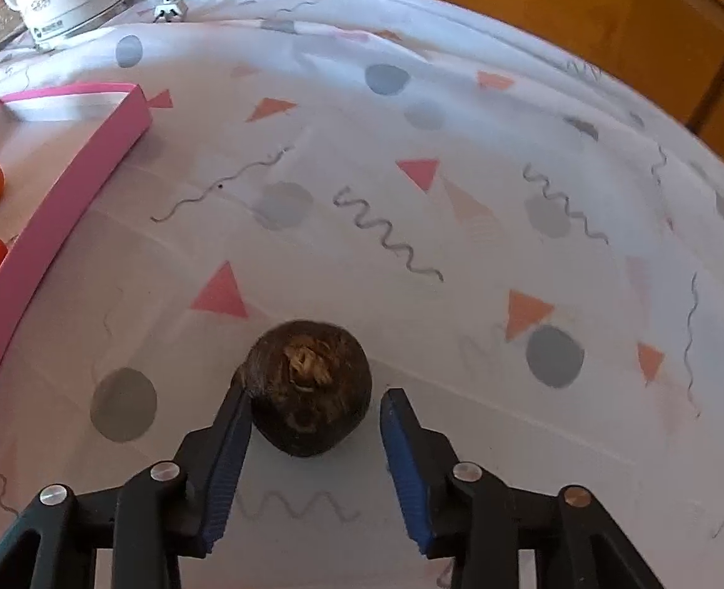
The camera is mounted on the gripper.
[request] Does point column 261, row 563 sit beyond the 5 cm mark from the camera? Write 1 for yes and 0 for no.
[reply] 1
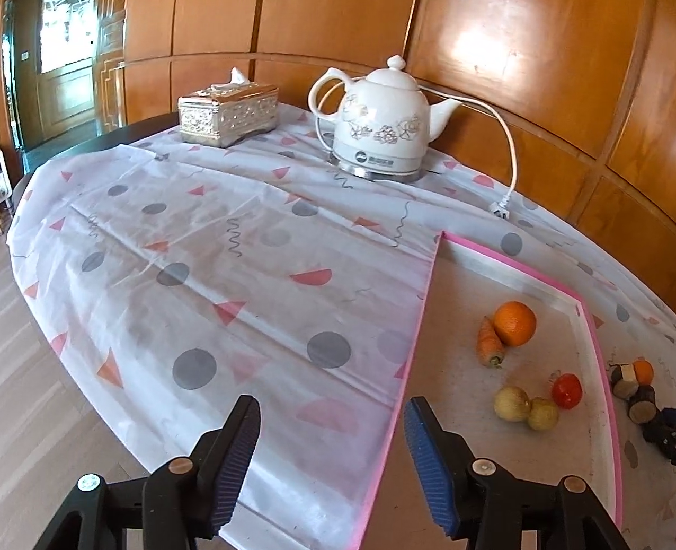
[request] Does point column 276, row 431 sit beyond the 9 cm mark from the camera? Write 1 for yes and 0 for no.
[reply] 1
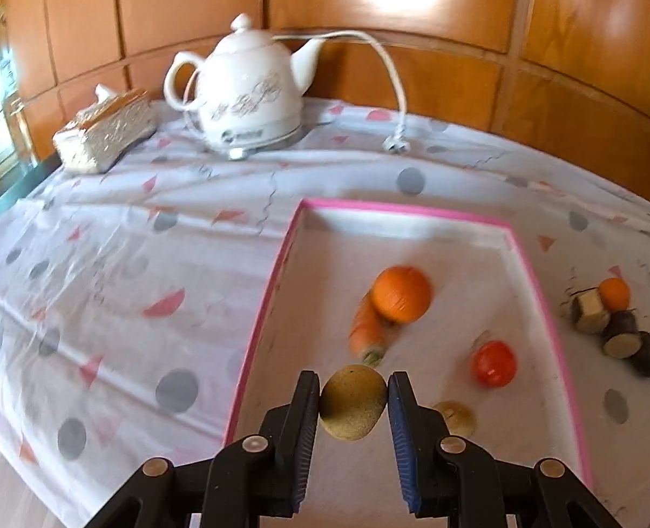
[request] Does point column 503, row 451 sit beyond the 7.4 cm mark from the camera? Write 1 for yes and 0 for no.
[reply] 1
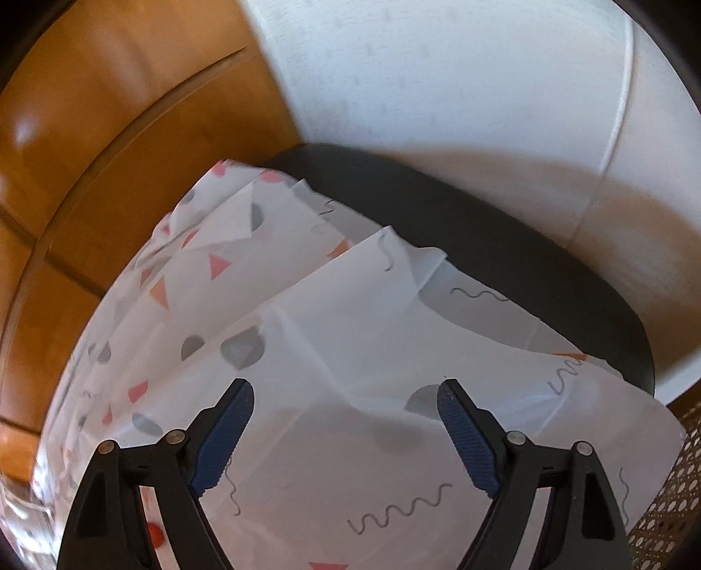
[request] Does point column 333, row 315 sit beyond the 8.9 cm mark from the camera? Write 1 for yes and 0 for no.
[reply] 1
